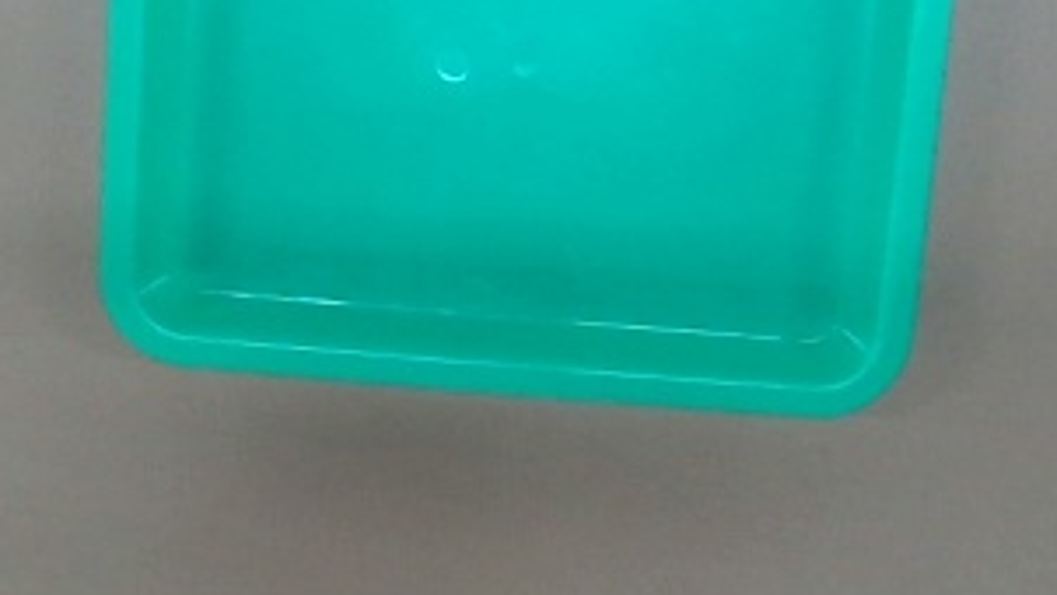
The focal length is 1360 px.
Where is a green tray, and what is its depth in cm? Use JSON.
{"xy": [519, 61], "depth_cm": 56.8}
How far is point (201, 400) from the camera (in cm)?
58.9
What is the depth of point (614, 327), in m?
0.579
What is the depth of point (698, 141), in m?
0.571
